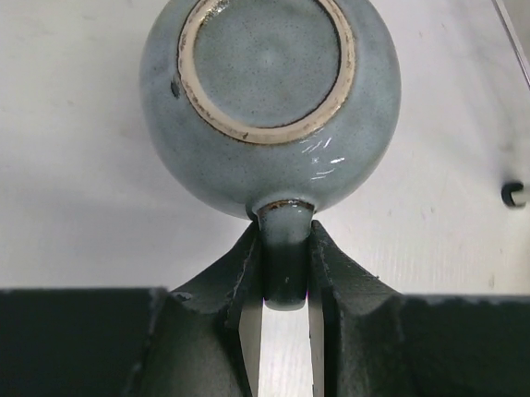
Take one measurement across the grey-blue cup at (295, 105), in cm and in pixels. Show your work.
True span ≈ 9.0 cm
Opposite edges: (186, 187), (389, 37)
Span in the image = √((389 − 186)² + (187 − 37)²) = 252 px
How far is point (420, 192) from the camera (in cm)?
28.3
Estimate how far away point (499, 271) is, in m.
0.300
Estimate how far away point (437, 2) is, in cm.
30.9
